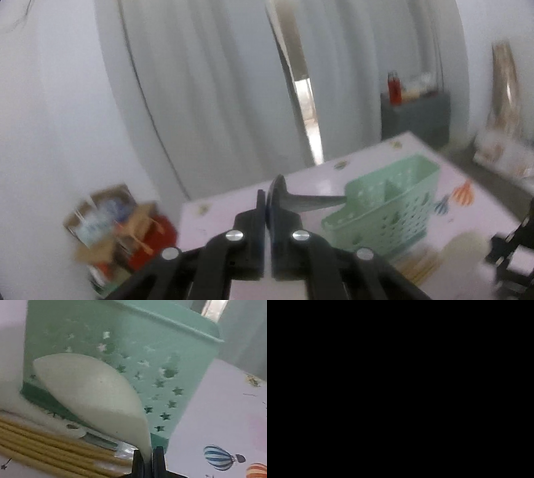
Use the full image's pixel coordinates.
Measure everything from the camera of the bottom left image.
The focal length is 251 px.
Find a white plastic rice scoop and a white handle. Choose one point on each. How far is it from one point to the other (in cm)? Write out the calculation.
White plastic rice scoop: pixel (88, 388), depth: about 9.9 cm
White handle: pixel (52, 419), depth: about 25.4 cm
Difference across the image: about 8.3 cm
Depth difference = 25.4 - 9.9 = 15.5 cm
Total distance = sqrt(difference across the image^2 + depth difference^2) = sqrt(8.3^2 + 15.5^2) = 17.6 cm
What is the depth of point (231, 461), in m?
0.300
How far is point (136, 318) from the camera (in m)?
0.196
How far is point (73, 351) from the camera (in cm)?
22.0
